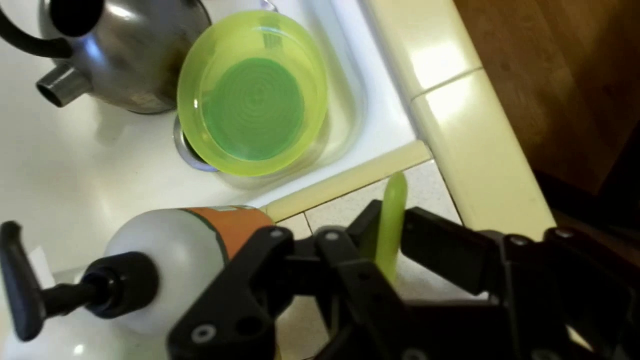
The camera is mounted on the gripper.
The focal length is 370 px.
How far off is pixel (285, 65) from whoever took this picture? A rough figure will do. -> about 43cm
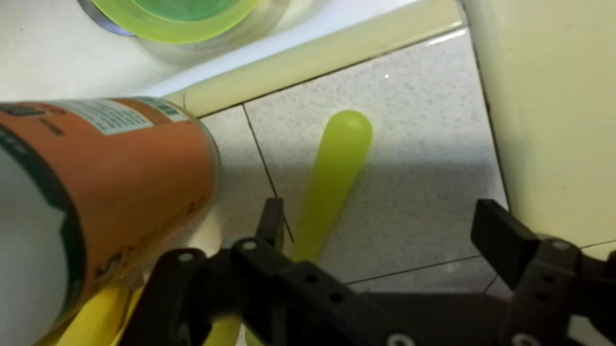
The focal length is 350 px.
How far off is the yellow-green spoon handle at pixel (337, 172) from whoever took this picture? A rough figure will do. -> about 17cm
